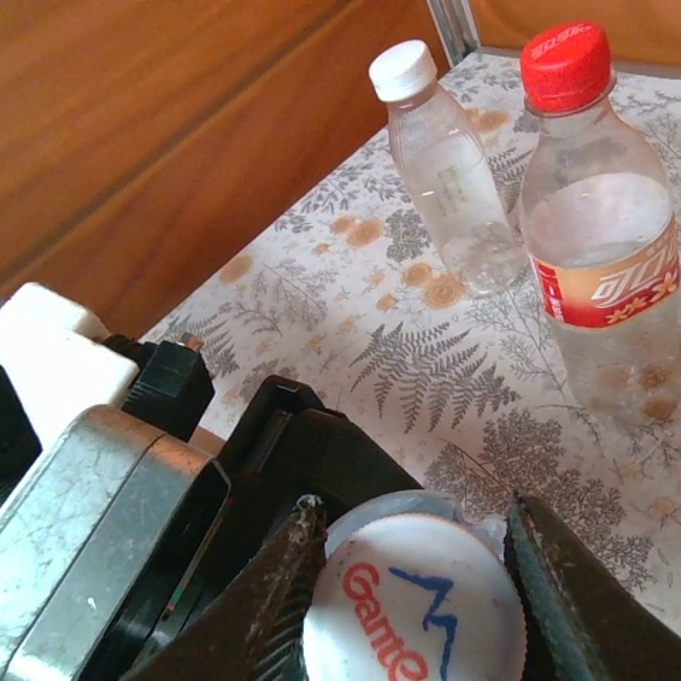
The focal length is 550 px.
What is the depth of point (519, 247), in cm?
44.7
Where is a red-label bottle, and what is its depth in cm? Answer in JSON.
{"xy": [600, 247], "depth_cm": 22.8}
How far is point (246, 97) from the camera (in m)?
0.671
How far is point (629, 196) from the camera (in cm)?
21.8
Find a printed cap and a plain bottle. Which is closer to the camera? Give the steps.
Printed cap: pixel (413, 617), depth ≈ 7.1 cm
Plain bottle: pixel (444, 178), depth ≈ 38.1 cm
Compare the depths: 7.1 < 38.1
Answer: printed cap
